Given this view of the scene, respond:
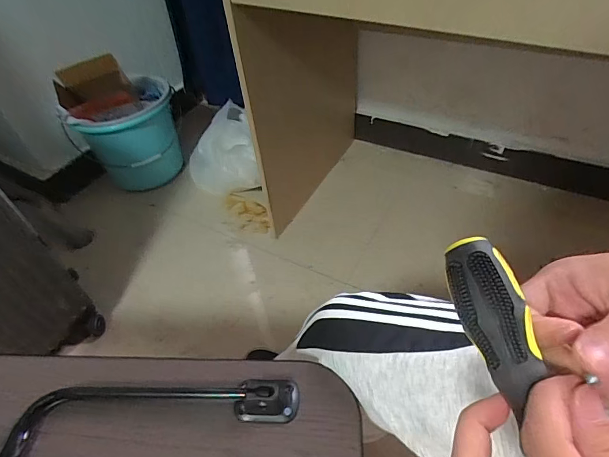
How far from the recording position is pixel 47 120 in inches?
45.65

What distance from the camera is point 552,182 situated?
3.756ft

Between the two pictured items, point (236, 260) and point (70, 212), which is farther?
point (70, 212)

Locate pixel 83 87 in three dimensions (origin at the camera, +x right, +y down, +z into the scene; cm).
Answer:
(-65.1, -41.5, 115.7)

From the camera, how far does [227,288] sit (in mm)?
1011

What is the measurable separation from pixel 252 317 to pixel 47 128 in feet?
2.806

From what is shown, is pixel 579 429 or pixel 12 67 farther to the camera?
pixel 12 67

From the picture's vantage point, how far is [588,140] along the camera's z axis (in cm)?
99.3

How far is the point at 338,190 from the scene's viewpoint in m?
1.185

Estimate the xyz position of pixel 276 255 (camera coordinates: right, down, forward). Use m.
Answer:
(-0.076, 0.073, 1.072)

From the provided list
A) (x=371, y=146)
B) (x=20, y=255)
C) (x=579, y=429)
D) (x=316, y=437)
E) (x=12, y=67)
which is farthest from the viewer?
(x=371, y=146)

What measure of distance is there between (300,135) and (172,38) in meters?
0.648

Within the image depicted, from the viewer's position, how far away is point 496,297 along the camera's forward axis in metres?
0.193

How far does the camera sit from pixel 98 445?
0.366 m

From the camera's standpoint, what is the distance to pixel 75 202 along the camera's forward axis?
1382 mm

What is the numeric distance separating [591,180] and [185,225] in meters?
1.157

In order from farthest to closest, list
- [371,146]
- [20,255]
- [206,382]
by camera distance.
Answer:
[371,146] > [20,255] > [206,382]

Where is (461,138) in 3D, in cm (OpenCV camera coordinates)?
(47.7, -27.3, 119.9)

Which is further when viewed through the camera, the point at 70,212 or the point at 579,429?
the point at 70,212

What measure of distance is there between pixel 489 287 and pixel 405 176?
1.127 m

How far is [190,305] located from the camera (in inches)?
38.95

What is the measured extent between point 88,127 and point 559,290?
1.255 meters

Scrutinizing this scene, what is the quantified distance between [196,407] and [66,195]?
4.078ft
